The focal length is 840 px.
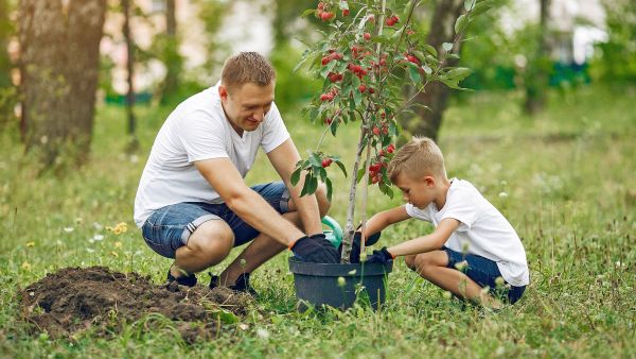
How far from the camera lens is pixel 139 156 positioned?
1105cm

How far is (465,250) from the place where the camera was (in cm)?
355

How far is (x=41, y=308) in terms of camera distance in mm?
4105

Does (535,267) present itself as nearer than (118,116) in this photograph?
Yes

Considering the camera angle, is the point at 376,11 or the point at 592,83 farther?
the point at 592,83

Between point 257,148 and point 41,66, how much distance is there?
5.59 m

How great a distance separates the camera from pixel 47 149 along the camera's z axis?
9.30 meters

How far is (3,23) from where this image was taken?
11.9 m

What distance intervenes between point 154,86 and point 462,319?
12527mm

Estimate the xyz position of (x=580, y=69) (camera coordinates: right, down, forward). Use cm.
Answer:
(964, -403, 3083)

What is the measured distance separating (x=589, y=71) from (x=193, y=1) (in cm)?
1508

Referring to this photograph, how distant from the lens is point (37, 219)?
6.70 meters

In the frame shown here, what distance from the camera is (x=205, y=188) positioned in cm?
467

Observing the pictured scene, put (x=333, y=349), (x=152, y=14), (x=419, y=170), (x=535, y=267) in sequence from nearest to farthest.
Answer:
1. (x=333, y=349)
2. (x=419, y=170)
3. (x=535, y=267)
4. (x=152, y=14)

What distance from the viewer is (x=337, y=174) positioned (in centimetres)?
965

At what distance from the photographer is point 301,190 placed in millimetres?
4391

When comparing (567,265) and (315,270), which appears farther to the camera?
(567,265)

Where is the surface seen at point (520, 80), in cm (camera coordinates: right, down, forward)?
(446, -218, 1845)

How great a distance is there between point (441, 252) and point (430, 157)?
0.50m

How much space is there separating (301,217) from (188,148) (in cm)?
74

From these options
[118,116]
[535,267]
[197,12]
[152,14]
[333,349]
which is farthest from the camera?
[197,12]

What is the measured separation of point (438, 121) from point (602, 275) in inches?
146

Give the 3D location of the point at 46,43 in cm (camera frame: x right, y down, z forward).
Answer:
(-307, -154, 947)
